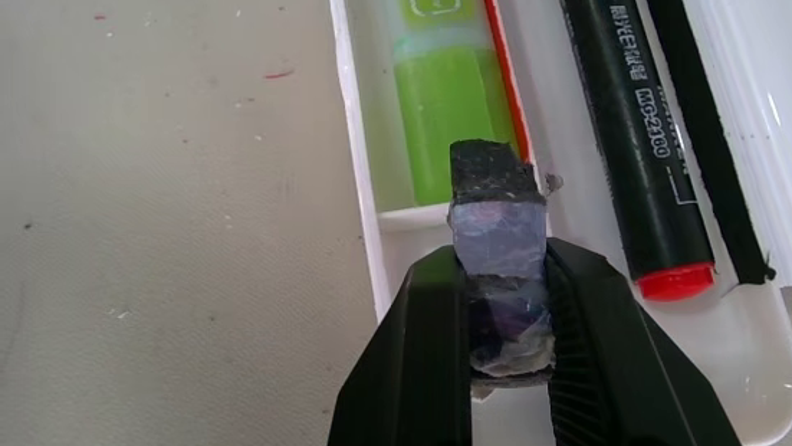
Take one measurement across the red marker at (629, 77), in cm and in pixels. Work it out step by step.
Physical span ~ 1.6 cm
Opposite edges: (585, 90), (655, 70)
Apparent span = sqrt((655 - 585)**2 + (90 - 70)**2) = 73 px
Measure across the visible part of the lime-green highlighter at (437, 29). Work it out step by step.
Physical span ~ 2.3 cm
Opposite edges: (391, 37), (484, 21)
Apparent span = sqrt((484 - 391)**2 + (37 - 21)**2) = 94 px
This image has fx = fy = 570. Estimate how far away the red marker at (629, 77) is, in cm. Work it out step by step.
Depth = focal length * physical span / apparent span = 570 * 1.6 / 73 = 12.5 cm
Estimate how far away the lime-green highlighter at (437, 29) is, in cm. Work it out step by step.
Depth = focal length * physical span / apparent span = 570 * 2.3 / 94 = 13.9 cm
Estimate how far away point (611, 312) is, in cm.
7.2
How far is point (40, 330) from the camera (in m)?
0.12
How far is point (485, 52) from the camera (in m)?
0.13
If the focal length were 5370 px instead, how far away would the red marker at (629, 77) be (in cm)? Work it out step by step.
Depth = focal length * physical span / apparent span = 5370 * 1.6 / 73 = 117.7 cm
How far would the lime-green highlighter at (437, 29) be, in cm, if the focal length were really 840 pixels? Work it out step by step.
Depth = focal length * physical span / apparent span = 840 * 2.3 / 94 = 20.6 cm
